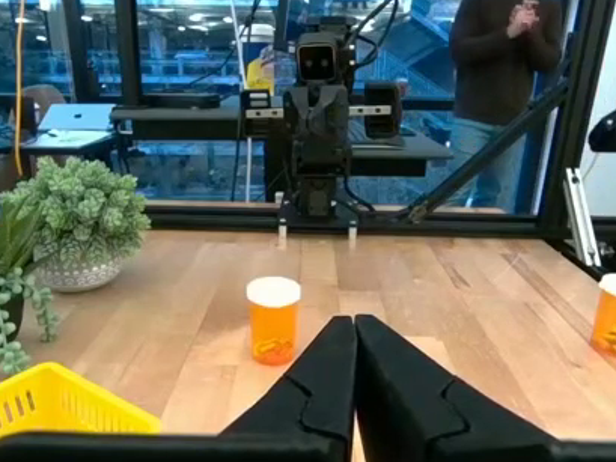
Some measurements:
more distant of the surface at column 67, row 327 / the surface at column 166, row 288: surface at column 166, row 288
lens-to-surface at column 166, row 379 distance (centimeters): 39
the surface at column 488, row 364/the surface at column 570, row 57 closer to camera: surface at column 488, row 364
range to the surface at column 345, row 30 (centimeters): 59
distance the surface at column 345, row 30 to the surface at column 570, row 57 (centimeters): 33
